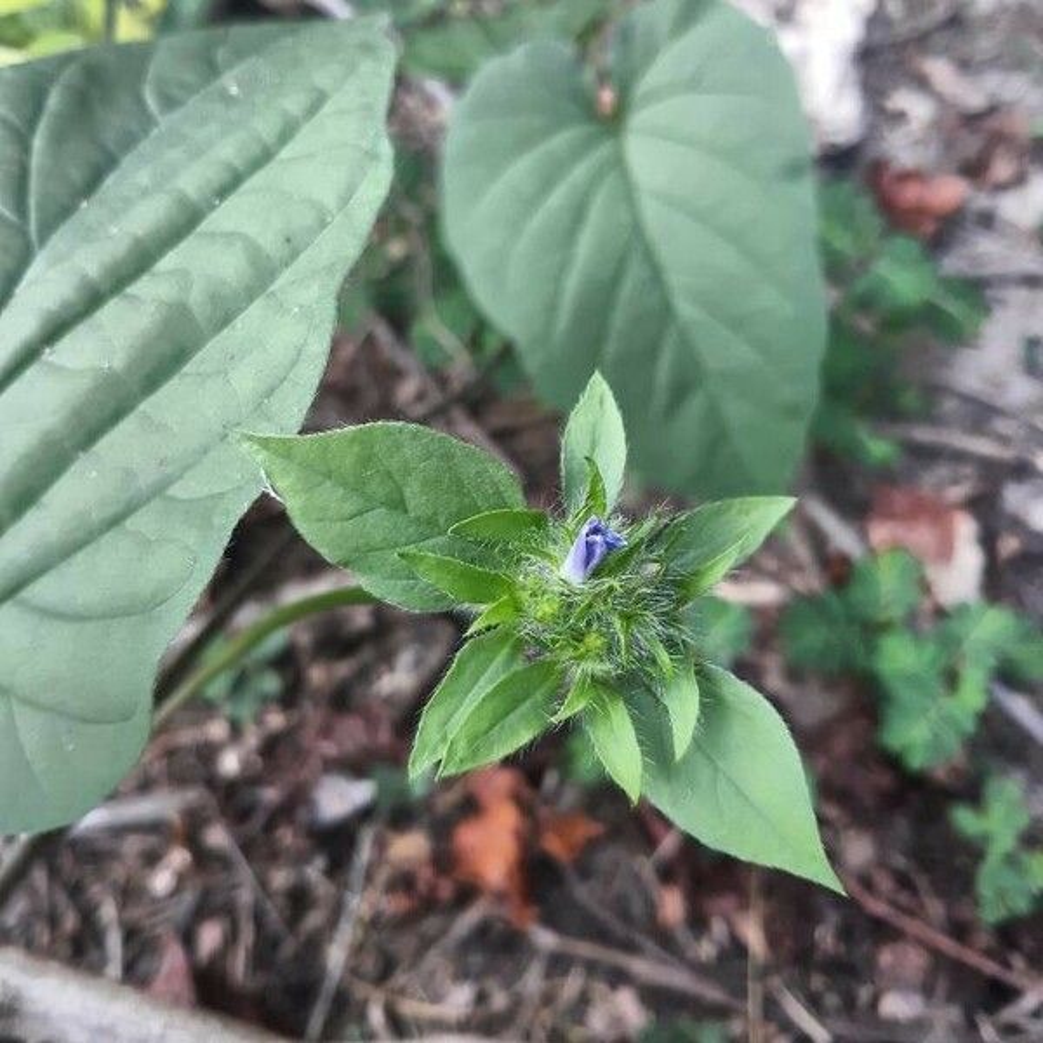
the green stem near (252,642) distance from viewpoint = 34 centimetres.
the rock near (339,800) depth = 41 centimetres.
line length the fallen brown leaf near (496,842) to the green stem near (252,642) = 8 centimetres.
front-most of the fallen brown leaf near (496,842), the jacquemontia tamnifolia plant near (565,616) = The jacquemontia tamnifolia plant.
